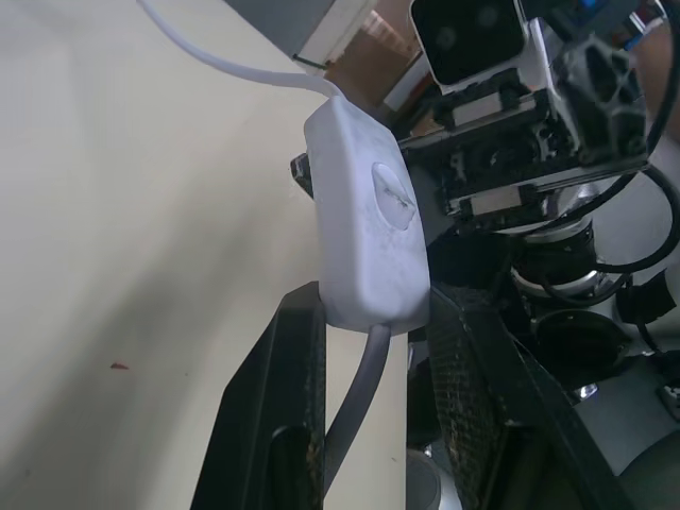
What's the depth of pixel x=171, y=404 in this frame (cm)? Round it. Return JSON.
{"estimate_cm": 18}
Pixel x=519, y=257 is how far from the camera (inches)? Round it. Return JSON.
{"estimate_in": 12}
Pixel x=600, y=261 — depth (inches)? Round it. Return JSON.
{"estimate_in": 11}
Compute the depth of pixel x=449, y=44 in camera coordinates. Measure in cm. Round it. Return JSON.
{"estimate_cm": 17}
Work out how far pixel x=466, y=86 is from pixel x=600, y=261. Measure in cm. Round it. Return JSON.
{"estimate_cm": 19}
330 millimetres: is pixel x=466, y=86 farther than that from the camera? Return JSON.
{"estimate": false}
